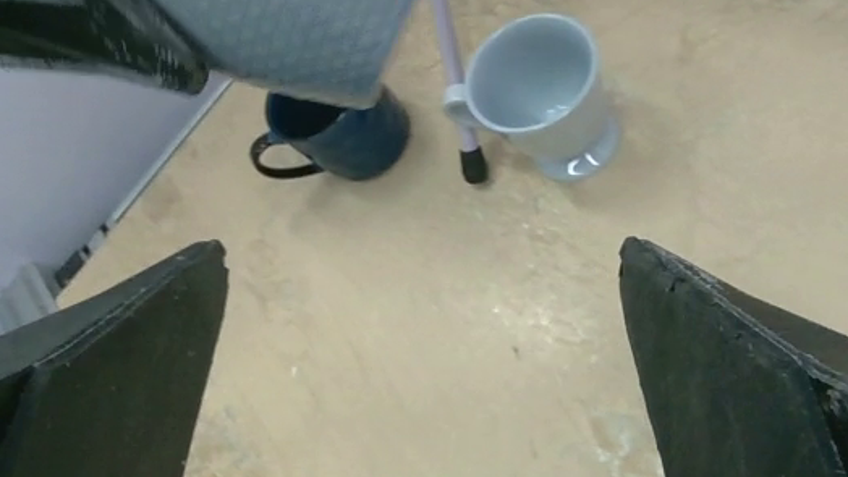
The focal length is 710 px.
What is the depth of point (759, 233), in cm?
42.4
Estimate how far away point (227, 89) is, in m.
0.719
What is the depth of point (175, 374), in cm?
11.9
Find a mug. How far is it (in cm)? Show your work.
Location: (528, 96)
Edges: (479, 48), (620, 134)
Size in the image = sqrt((620 - 479)^2 + (134 - 48)^2) = 165 px
Physical size ≈ 11.8 cm
Depth = focal length * physical size / size in the image = 710 * 11.8 / 165 = 50.8 cm
